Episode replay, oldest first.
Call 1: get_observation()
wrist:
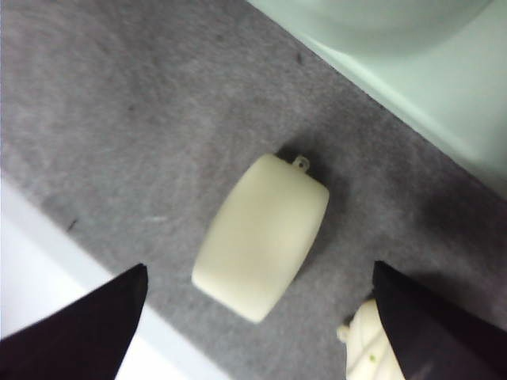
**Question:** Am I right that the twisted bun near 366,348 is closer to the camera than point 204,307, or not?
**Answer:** yep

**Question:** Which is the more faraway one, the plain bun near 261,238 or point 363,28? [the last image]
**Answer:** the plain bun near 261,238

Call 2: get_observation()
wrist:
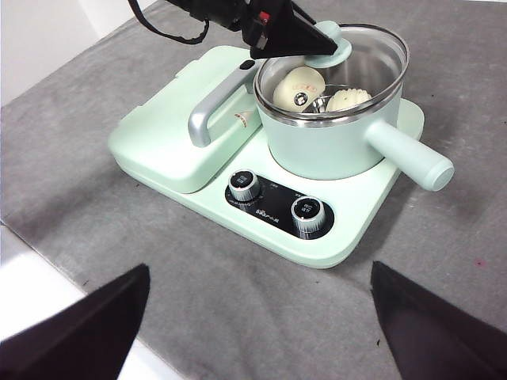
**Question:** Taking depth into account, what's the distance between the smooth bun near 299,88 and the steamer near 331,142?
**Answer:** 95 millimetres

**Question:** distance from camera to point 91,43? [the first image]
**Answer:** 169 millimetres

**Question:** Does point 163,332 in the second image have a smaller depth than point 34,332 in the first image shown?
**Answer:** nope

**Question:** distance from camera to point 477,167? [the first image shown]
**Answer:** 94 millimetres

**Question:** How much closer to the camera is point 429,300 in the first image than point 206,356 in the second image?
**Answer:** 266 millimetres

